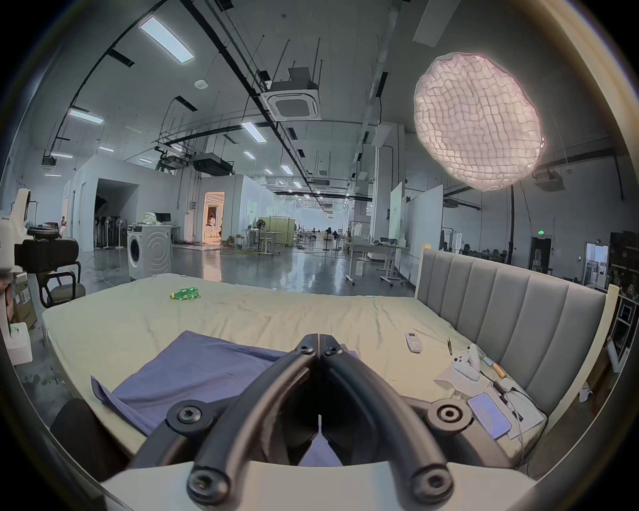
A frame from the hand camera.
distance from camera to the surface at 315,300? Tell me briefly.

The estimated depth of the surface at 315,300 from the camera is 1.087 m.

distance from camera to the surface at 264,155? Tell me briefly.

In this image, the depth of the surface at 264,155 is roughly 7.235 m.

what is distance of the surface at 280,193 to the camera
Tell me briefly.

Seen from the camera, the surface at 280,193 lies at a depth of 7.659 m.

